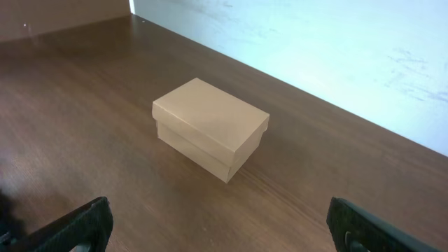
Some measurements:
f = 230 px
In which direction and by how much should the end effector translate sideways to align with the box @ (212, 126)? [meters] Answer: left: 0.020 m
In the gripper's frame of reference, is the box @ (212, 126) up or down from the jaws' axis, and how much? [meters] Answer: down: 0.105 m
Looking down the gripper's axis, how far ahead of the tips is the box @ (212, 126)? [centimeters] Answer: roughly 31.0 cm
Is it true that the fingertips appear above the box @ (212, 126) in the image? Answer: no
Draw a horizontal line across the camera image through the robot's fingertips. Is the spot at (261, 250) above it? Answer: no
